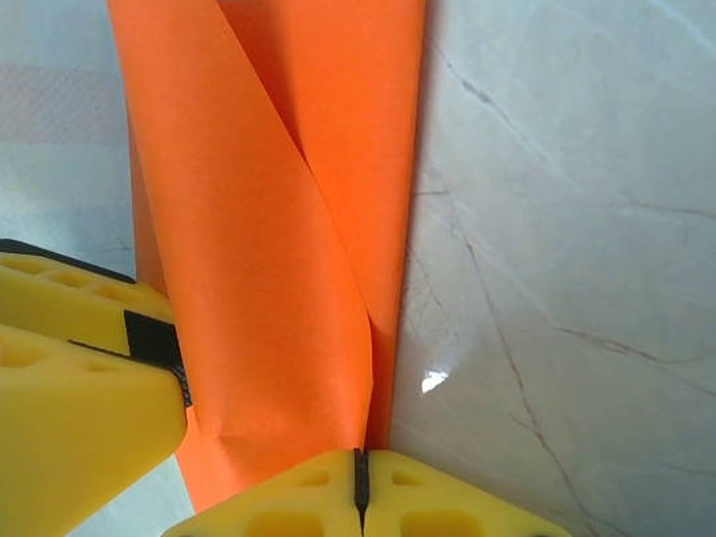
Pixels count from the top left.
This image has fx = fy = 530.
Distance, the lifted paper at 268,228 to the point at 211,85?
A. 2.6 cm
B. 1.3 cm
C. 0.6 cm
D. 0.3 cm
A
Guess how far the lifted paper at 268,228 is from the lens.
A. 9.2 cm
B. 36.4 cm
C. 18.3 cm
A
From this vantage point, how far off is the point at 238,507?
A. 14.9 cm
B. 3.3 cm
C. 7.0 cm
C
